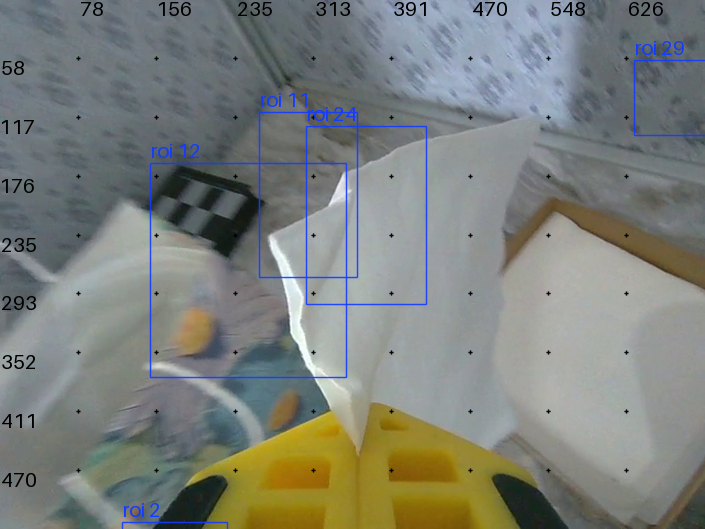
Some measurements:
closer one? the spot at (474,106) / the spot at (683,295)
The spot at (683,295) is nearer.

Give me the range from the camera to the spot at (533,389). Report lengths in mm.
Its depth is about 368 mm.

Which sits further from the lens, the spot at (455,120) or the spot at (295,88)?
The spot at (295,88) lies farther out.

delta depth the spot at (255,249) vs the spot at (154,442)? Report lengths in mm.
Depth difference is 382 mm.

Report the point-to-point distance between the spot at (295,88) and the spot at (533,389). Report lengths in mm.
About 642 mm apart.

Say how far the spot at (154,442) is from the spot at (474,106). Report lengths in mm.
About 556 mm apart.

